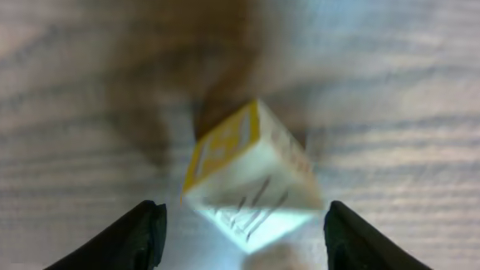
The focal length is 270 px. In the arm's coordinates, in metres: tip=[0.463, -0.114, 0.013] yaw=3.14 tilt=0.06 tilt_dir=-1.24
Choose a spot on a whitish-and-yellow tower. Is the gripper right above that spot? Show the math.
Whitish-and-yellow tower: at (252, 178)
Going straight down, the gripper lands at: (233, 216)
Error right in the picture: about 0.005 m
Error up in the picture: about 0.026 m
Picture right, in the arm's axes = (cos(yaw), sin(yaw)) = (cos(3.14), sin(3.14)) = (-1.000, 0.002)
Picture up, in the arm's axes = (-sin(yaw), cos(yaw)) = (-0.002, -1.000)
Move = error right * picture right + error up * picture up = 0.005 * (-1.000, 0.002) + 0.026 * (-0.002, -1.000) = (-0.005, -0.026) m
Goal = tip + move = (0.463, -0.114) + (-0.005, -0.026) = (0.458, -0.140) m
Length of the move = sqrt((-0.005)^2 + (-0.026)^2) = 0.026 m
Lined up (within 0.02 m)? 0.026 >= 0.02, so no
